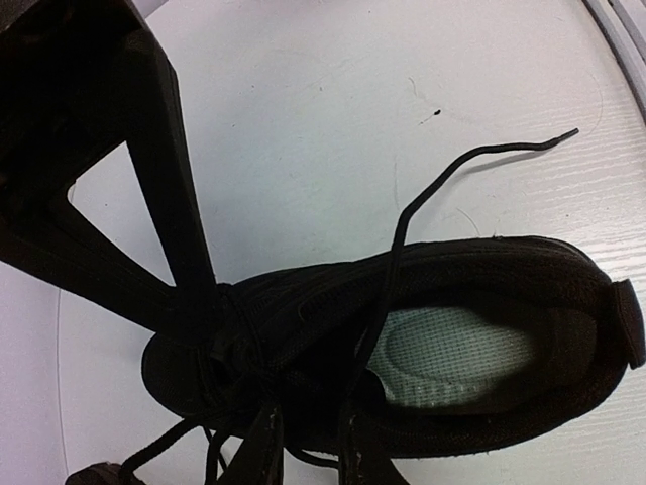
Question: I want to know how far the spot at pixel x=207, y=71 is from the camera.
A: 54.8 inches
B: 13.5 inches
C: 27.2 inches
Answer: B

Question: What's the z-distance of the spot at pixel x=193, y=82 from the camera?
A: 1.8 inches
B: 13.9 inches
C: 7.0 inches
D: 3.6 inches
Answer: B

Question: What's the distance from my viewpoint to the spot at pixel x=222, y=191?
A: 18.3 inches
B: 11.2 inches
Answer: B

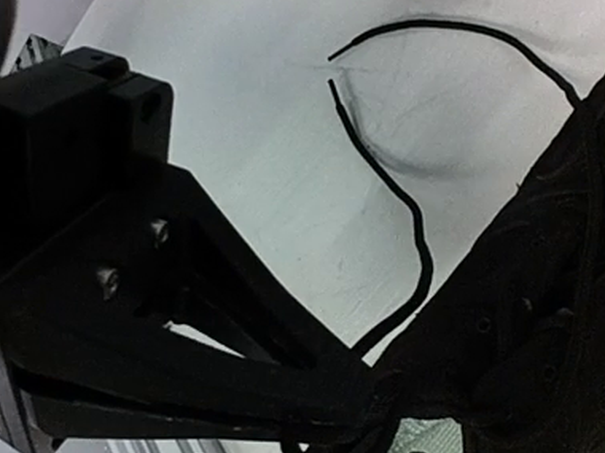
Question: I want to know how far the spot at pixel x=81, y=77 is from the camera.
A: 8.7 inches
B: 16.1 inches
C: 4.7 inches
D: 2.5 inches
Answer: C

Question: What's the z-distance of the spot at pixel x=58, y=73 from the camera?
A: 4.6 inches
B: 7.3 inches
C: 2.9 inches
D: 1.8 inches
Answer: A

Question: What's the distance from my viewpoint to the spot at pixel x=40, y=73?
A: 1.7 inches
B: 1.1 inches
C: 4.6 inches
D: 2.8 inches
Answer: C

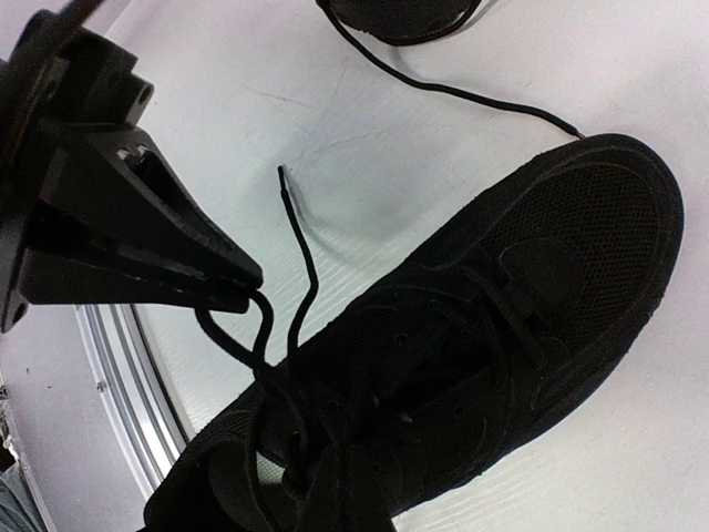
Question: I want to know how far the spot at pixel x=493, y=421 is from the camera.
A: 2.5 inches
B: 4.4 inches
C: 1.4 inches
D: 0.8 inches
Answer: B

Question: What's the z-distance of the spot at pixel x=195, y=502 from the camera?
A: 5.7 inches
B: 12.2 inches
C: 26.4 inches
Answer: A

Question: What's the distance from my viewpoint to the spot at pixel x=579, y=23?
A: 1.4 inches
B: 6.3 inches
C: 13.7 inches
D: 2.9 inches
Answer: B

